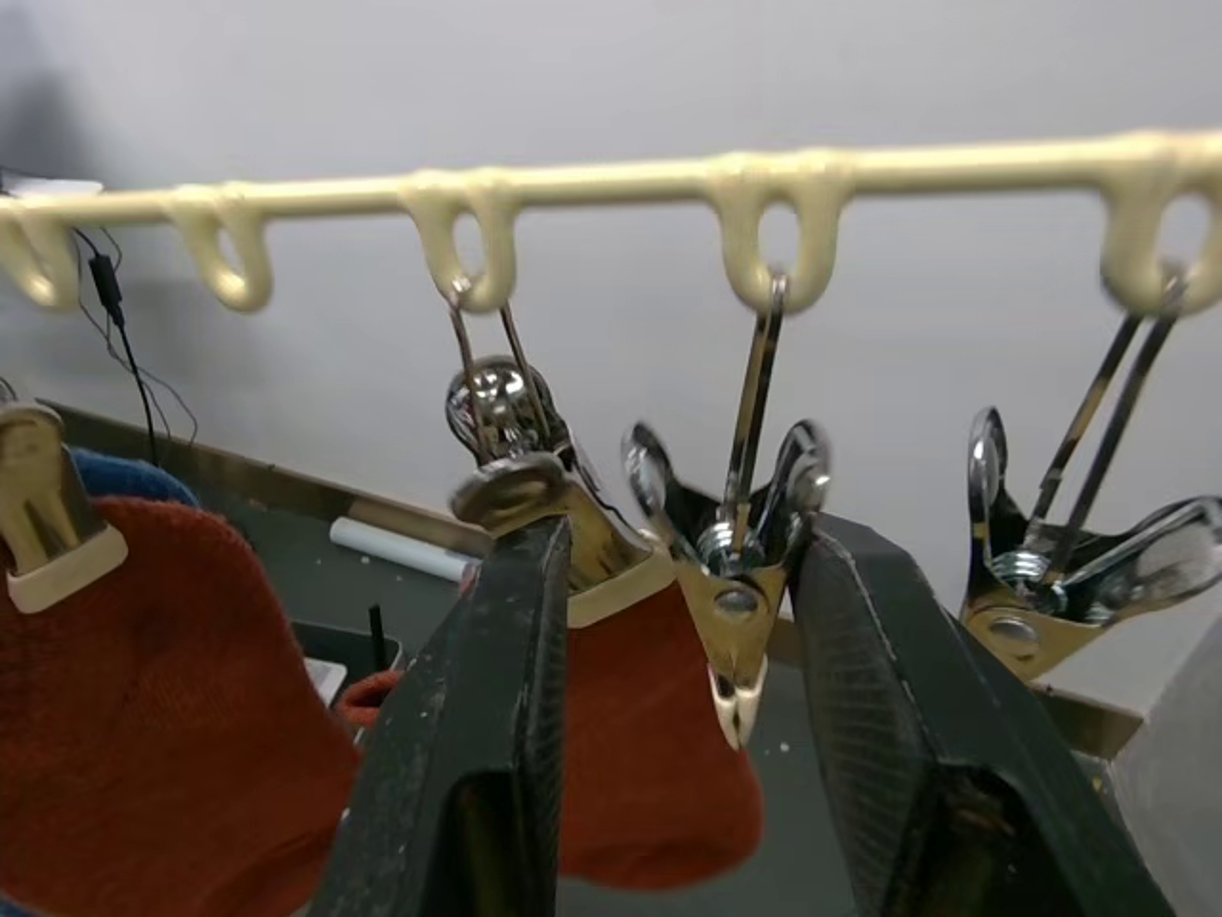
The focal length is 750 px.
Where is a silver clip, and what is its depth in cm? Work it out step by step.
Location: (736, 545)
Opposite edges: (661, 537), (825, 494)
Size in the image = √((825 - 661)² + (537 - 494)²) = 170 px
Physical size ≈ 2.3 cm
Distance from the camera = focal length × physical size / size in the image = 750 × 2.3 / 170 = 10.1 cm
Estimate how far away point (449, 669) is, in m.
0.069
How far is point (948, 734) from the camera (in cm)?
6.2
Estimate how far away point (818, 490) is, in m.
0.098
